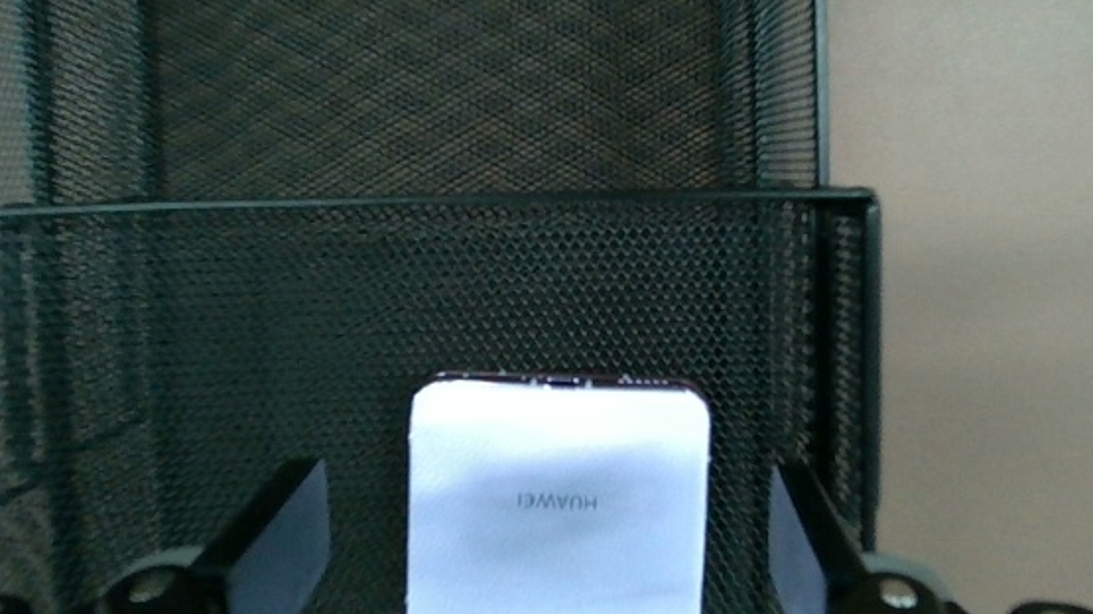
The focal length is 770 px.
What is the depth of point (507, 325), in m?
0.323
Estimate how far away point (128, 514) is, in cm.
28.9
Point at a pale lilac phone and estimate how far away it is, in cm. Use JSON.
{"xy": [558, 528], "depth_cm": 18.5}
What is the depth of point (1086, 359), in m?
0.346
